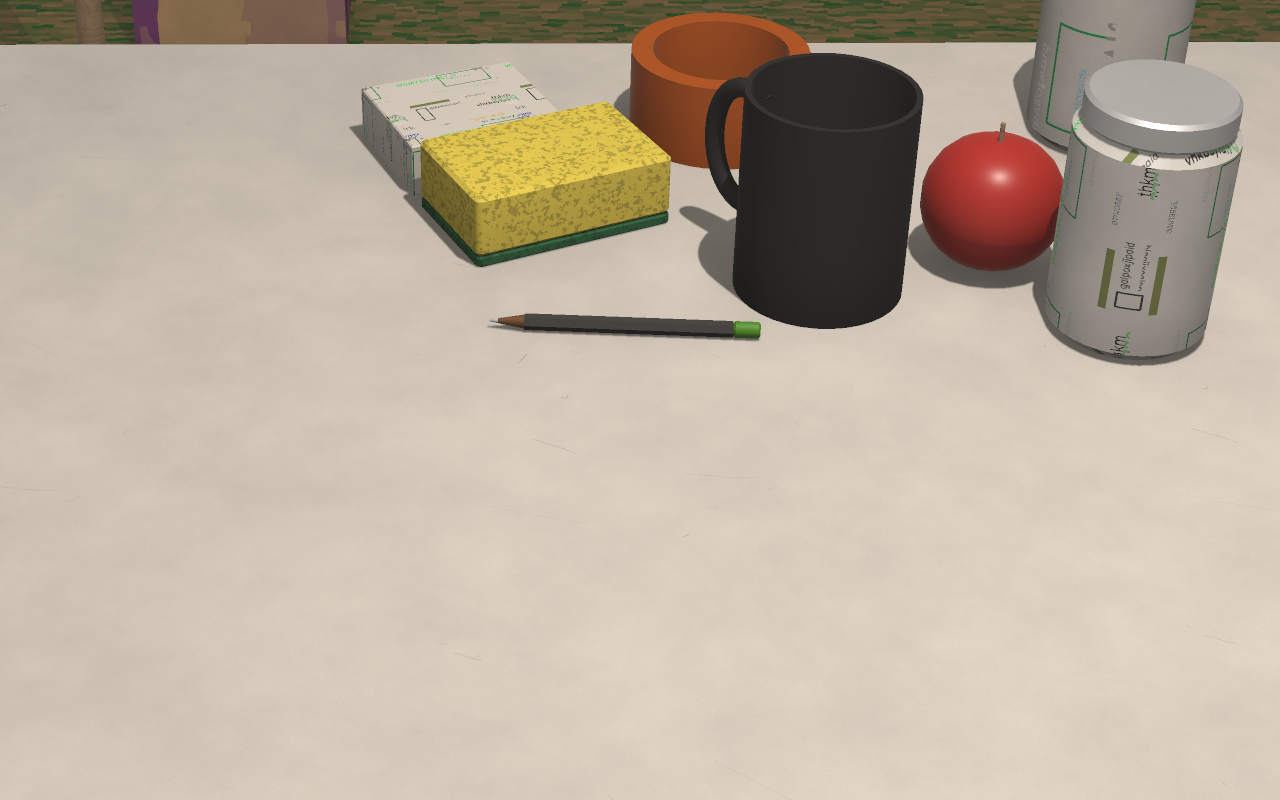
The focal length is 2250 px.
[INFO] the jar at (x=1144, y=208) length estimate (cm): 14.2
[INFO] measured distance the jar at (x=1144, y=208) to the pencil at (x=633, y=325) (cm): 24.5
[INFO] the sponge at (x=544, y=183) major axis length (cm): 13.1
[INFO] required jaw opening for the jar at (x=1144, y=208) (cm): 7.7
